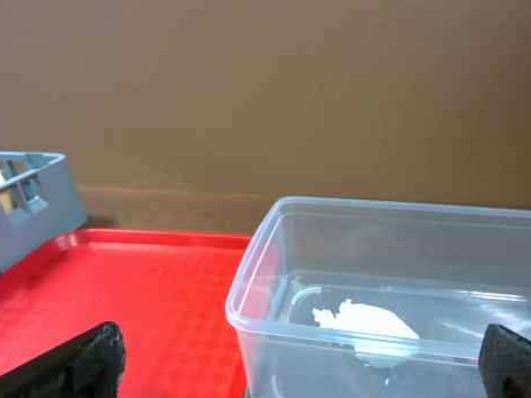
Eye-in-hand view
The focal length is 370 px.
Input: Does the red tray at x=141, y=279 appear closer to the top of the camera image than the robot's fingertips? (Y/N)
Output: Y
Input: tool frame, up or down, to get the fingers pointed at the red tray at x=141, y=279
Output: down
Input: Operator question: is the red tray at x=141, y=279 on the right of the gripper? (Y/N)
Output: N
